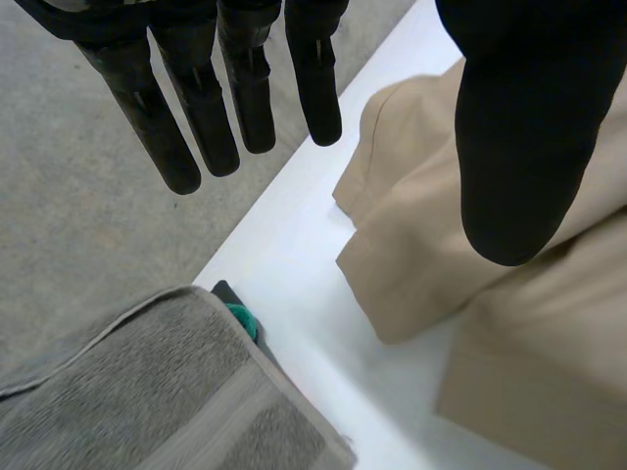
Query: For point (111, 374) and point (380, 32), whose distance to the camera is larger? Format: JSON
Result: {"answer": "point (380, 32)"}
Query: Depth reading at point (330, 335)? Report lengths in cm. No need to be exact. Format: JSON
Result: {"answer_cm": 30}
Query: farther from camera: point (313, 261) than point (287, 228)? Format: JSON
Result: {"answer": false}
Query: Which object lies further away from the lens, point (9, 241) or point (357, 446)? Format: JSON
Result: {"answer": "point (9, 241)"}
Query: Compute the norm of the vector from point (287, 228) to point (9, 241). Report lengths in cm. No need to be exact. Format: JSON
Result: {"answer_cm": 40}
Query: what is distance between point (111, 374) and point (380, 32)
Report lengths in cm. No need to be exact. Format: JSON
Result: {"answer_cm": 70}
